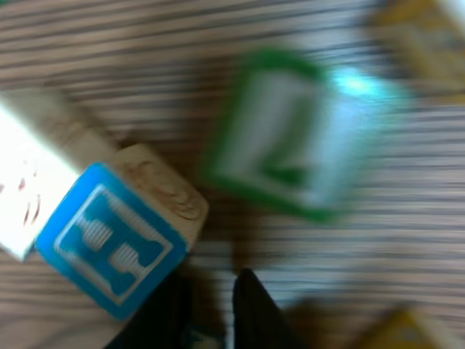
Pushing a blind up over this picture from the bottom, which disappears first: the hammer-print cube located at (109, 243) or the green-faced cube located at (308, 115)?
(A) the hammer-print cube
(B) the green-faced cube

A

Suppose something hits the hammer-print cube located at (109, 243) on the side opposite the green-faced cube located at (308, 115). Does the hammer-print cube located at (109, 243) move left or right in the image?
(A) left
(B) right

B

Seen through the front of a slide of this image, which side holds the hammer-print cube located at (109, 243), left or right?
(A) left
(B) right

A

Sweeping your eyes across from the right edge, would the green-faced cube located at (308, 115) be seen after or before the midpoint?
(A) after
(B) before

B

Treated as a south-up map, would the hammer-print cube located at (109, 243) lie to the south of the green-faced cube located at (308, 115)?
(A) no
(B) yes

A

